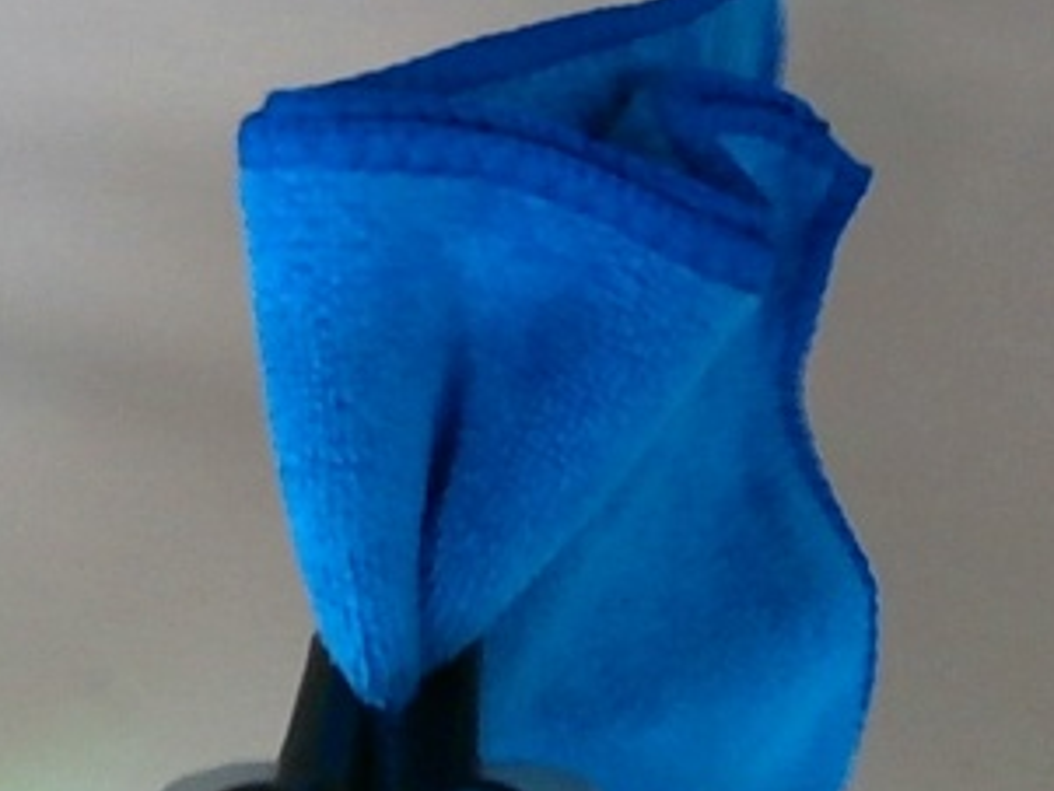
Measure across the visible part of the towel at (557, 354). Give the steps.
True span ≈ 6.4 cm
Opposite edges: (264, 365), (807, 346)
Span in the image = √((807 − 264)² + (365 − 346)²) = 543 px
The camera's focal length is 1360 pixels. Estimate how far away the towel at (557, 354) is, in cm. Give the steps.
Distance = focal length × true span / span in the image = 1360 × 6.4 / 543 = 16.0 cm
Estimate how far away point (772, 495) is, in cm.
16.6
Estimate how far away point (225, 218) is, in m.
0.508
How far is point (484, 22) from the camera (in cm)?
42.9
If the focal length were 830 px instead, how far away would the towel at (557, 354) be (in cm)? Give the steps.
Distance = focal length × true span / span in the image = 830 × 6.4 / 543 = 9.8 cm
